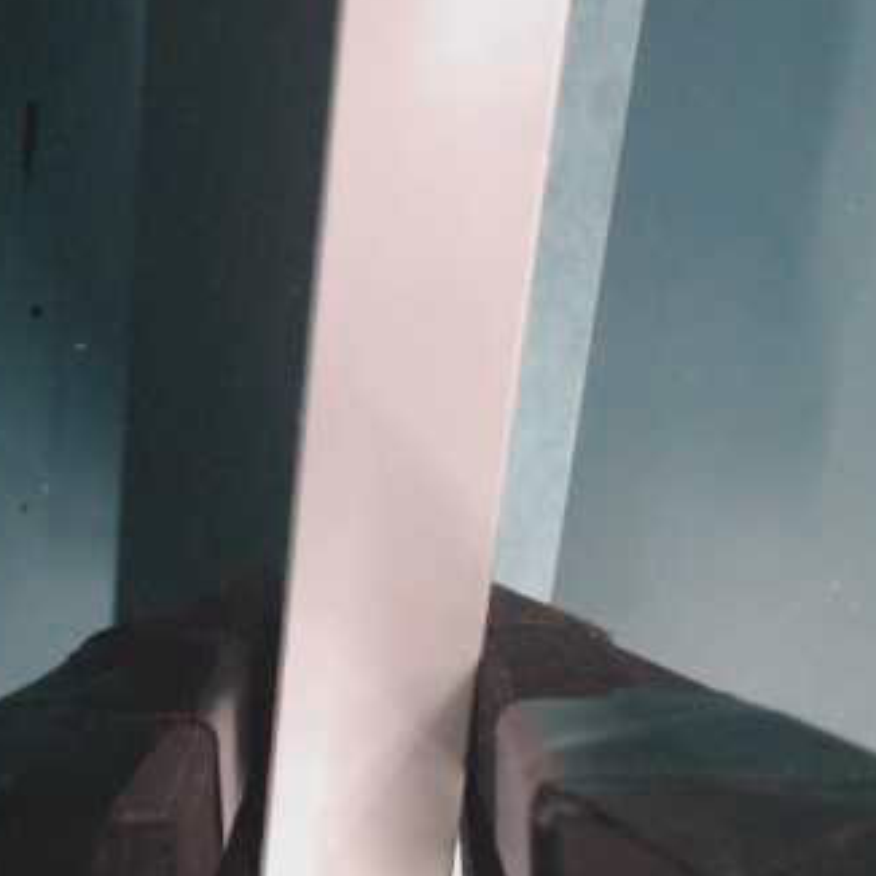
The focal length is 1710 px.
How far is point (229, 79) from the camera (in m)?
0.153
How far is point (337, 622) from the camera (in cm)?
12.4
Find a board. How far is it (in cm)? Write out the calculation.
Location: (407, 487)
Endpoints: (296, 491), (502, 509)
Size in pixels = sqrt((502 - 296)^2 + (509 - 491)^2) = 207 px
Actual size ≈ 1.5 cm
Depth = focal length * actual size / size in pixels = 1710 * 1.5 / 207 = 12.4 cm
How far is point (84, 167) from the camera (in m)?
0.160
